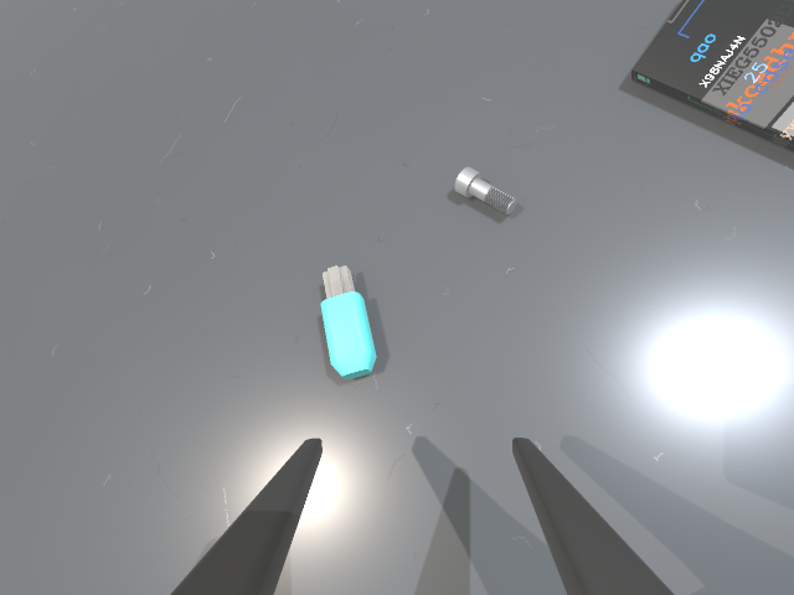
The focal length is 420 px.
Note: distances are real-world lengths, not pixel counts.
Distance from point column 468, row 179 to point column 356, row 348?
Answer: 0.091 m.
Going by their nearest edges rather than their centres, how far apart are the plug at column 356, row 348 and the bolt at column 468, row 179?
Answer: 0.062 m.
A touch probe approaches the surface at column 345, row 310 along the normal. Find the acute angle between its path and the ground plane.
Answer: 89°.
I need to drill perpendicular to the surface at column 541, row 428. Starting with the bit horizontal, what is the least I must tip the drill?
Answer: 90°.
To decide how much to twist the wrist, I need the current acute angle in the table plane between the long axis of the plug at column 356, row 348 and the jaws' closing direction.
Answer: 77°.
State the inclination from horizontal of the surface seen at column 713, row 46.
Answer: 28°.
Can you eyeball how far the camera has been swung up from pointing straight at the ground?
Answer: 25°.
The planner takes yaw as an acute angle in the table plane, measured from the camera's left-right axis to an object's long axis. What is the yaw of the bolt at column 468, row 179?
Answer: 42°.
